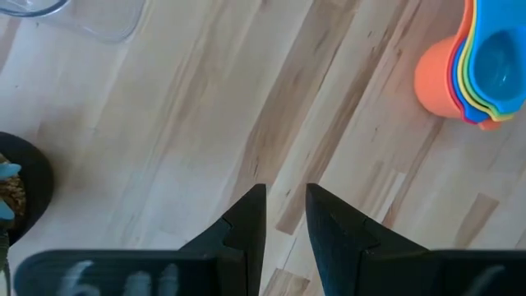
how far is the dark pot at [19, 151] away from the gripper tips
0.230 meters
